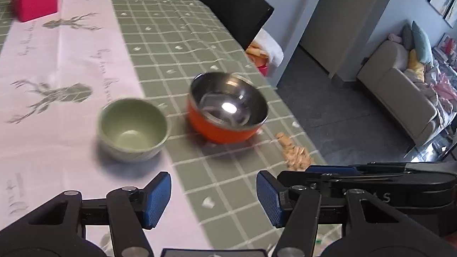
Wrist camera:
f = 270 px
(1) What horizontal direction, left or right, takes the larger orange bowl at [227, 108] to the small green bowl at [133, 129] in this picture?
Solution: left
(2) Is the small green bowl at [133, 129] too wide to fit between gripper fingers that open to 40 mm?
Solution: yes
